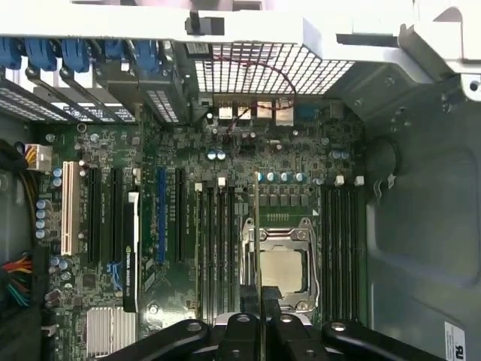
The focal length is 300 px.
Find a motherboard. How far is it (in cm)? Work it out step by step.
Position in the image: (159, 248)
Opposite edges: (43, 244), (363, 200)
Span in pixels = √((363 - 43)² + (244 - 200)²) = 323 px
Physical span ≈ 31.4 cm
Distance = focal length · physical span / span in pixels = 300 · 31.4 / 323 = 29.2 cm
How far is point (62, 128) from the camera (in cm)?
28.7
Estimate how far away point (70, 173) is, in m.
0.270
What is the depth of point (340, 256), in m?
0.299
